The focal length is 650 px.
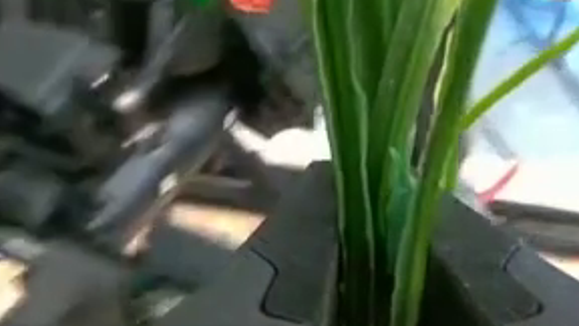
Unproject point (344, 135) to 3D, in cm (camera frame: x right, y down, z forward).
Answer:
(0.8, -0.4, 8.9)

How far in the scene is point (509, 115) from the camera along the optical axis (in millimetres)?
2956

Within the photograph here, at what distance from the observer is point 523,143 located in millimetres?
2744

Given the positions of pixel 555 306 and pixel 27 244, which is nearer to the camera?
pixel 555 306

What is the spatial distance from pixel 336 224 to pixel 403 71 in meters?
0.022

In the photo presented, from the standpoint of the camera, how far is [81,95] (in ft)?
0.746

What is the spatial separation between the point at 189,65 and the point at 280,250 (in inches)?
8.95

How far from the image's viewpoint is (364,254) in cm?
9.2

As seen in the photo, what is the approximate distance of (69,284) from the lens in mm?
226

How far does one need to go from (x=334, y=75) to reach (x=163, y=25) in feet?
0.668

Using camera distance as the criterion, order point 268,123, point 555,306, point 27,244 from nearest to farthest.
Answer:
1. point 555,306
2. point 27,244
3. point 268,123

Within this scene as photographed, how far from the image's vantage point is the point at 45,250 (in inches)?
9.25

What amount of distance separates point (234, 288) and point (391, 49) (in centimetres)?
3.8

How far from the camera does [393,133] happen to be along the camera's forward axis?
8.8cm

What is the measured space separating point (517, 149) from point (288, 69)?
252.9 centimetres

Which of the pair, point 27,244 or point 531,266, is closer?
point 531,266

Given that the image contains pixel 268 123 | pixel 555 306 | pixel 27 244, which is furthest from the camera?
pixel 268 123

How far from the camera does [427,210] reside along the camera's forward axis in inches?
3.27

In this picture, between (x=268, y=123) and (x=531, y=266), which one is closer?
(x=531, y=266)

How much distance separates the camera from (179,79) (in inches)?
11.61

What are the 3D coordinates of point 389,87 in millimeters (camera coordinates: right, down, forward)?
(13, -10, 86)

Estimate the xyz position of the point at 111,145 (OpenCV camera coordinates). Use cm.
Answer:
(-6.8, -0.7, 25.2)

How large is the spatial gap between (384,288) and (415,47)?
0.033m
